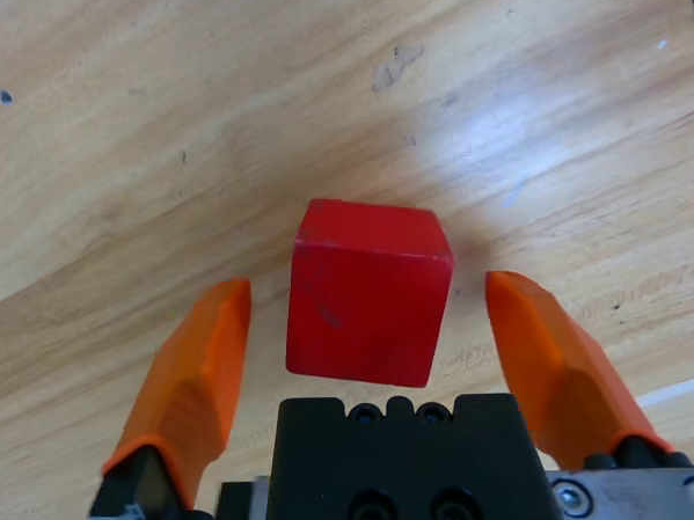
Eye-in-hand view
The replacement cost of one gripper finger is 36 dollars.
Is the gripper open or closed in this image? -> It is open.
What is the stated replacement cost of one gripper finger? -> The stated replacement cost is 36 dollars.
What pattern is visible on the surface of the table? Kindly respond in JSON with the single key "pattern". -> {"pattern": "wood grain"}
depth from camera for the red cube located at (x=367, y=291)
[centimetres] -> ~11.5cm
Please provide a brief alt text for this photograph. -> Block positioned between two gripper fingers
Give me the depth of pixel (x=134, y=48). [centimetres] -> ~13.4cm
